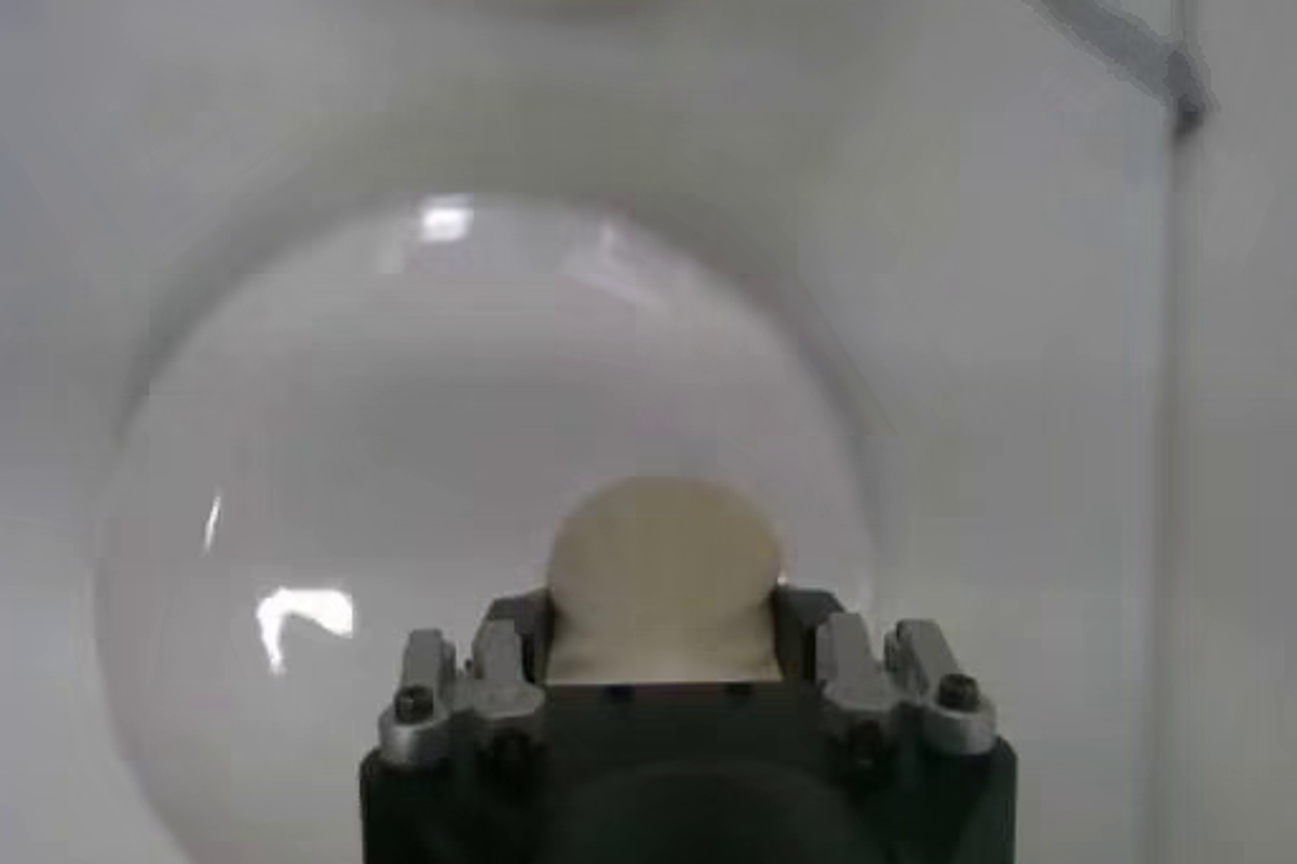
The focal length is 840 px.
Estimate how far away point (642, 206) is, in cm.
37.8
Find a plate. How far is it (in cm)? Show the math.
Position in the image: (335, 533)
Opposite edges: (106, 676), (774, 325)
Size in pixels = √((774 − 106)² + (676 − 325)²) = 755 px
Physical size ≈ 30.9 cm
Distance = focal length × physical size / size in pixels = 840 × 30.9 / 755 = 34.4 cm
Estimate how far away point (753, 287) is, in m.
0.383
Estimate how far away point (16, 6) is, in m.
0.349
